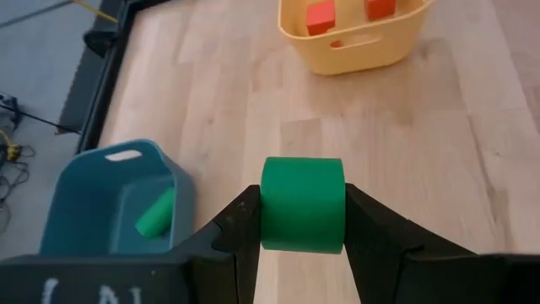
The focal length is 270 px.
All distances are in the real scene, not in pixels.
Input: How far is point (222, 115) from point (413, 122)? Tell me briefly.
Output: The distance is about 8.7 in.
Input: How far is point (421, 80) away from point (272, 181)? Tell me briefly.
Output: My estimate is 10.2 in.
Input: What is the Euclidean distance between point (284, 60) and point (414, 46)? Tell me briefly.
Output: That's roughly 5.9 in.
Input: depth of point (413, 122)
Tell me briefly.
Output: Somewhere near 10.7 in.
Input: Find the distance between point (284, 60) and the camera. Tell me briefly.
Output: Looks like 13.8 in.
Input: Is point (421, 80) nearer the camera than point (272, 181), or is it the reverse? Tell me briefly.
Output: It looks like point (272, 181) is nearer.
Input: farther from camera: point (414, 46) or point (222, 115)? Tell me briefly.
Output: Point (222, 115), by depth.
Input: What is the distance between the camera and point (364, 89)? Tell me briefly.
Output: Close to 11.8 in.
